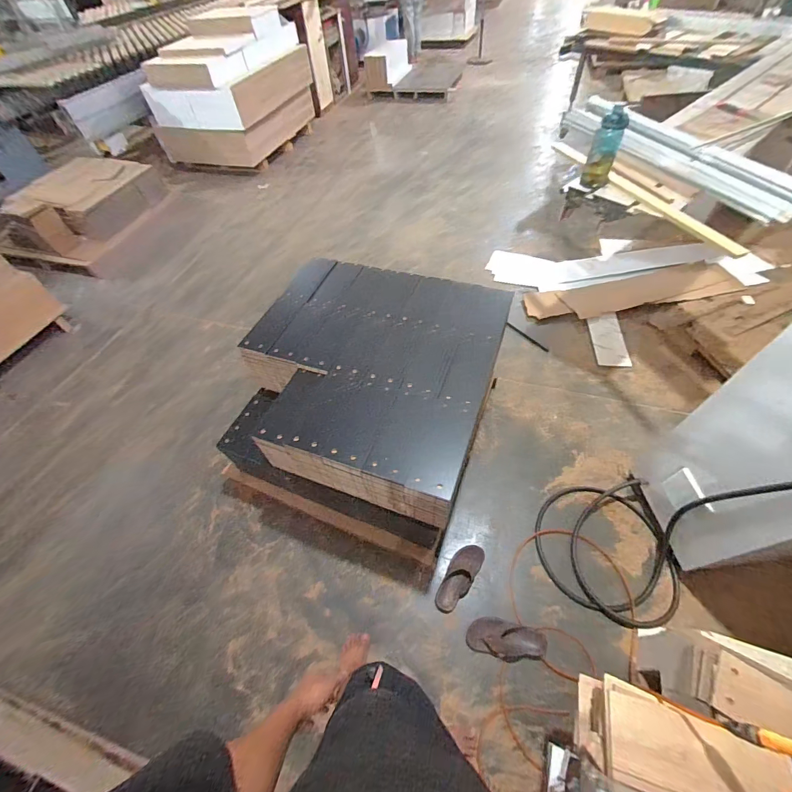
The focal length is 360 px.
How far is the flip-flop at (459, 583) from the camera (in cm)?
133.9
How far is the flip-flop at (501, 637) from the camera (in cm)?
121.4
